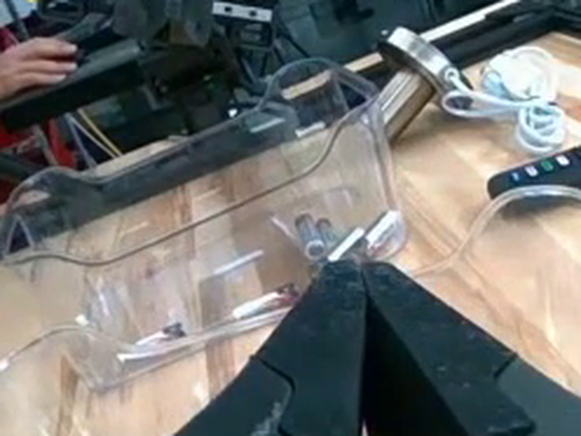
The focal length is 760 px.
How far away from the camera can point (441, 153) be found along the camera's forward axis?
2.013 ft

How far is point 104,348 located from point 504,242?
10.89 inches

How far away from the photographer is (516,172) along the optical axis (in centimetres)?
49.4

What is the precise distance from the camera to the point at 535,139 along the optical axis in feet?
1.800

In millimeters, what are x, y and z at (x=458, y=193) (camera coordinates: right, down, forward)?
(120, -18, 544)

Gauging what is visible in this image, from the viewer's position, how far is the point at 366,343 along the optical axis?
8.3cm

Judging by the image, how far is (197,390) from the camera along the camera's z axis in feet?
1.471

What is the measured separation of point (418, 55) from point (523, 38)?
8.28 inches

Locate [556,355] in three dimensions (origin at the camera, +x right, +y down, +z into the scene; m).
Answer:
(0.127, 0.065, 0.367)

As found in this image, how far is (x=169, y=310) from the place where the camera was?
0.544 metres

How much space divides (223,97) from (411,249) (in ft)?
1.019

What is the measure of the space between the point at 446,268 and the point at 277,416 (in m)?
0.411

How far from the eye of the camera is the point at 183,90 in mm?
723

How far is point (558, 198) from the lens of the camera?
1.566 ft

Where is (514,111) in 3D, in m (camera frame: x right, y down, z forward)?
(0.178, -0.085, 0.598)

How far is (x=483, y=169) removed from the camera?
0.563 metres

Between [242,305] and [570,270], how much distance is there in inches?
8.27
